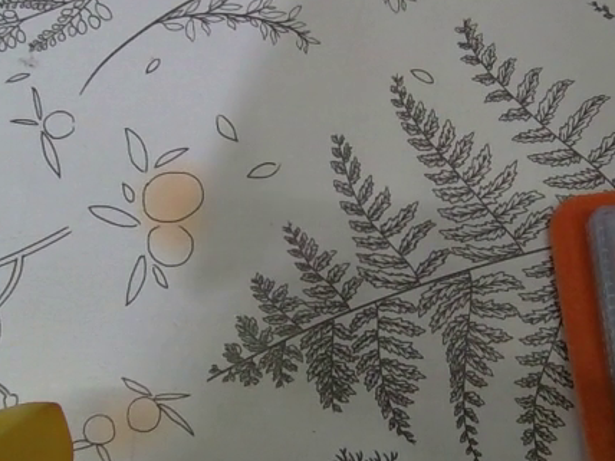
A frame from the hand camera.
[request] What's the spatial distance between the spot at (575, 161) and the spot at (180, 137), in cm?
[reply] 8.2 cm
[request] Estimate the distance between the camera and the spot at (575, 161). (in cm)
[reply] 11.1 cm
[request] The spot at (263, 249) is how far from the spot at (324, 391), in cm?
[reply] 3.0 cm
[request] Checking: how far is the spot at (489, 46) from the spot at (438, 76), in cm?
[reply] 1.3 cm
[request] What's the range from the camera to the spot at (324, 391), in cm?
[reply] 10.9 cm
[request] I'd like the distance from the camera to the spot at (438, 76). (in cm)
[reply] 11.7 cm
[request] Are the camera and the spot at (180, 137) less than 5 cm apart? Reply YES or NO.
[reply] NO
